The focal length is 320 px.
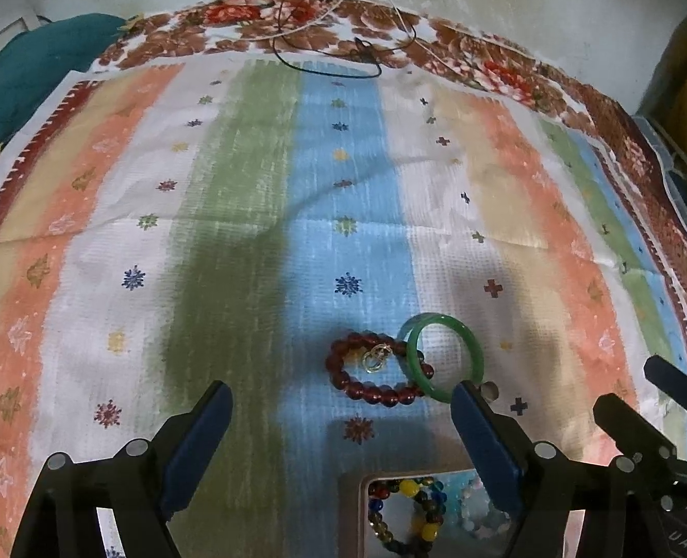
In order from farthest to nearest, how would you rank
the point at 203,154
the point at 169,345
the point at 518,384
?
the point at 203,154 > the point at 518,384 > the point at 169,345

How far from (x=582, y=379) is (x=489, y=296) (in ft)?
0.48

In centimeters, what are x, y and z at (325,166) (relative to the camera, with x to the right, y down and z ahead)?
(-1.9, -12.3, 33.1)

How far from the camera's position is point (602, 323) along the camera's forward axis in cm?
29.9

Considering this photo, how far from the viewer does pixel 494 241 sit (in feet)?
1.03

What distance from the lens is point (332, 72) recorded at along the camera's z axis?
0.46 meters

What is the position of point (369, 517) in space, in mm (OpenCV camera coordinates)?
(18, 161, 170)

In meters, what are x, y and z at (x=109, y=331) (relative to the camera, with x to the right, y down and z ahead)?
(-0.187, 0.038, 0.200)

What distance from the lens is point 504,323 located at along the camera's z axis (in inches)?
10.48

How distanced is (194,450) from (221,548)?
143mm

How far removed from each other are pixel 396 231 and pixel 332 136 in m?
0.16

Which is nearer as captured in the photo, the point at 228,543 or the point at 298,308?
the point at 228,543

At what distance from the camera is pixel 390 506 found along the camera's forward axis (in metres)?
0.18

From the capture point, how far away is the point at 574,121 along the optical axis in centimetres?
60.6

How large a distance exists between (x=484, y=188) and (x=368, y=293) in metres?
0.22

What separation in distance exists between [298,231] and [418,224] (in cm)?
11.7

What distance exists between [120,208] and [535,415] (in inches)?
17.45

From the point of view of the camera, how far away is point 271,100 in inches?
15.19

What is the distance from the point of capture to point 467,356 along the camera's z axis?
245 mm

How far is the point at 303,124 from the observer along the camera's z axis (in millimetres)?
365

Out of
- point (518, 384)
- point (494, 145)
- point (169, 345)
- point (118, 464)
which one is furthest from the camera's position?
point (494, 145)

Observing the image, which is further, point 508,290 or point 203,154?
point 203,154

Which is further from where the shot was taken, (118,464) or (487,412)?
(487,412)
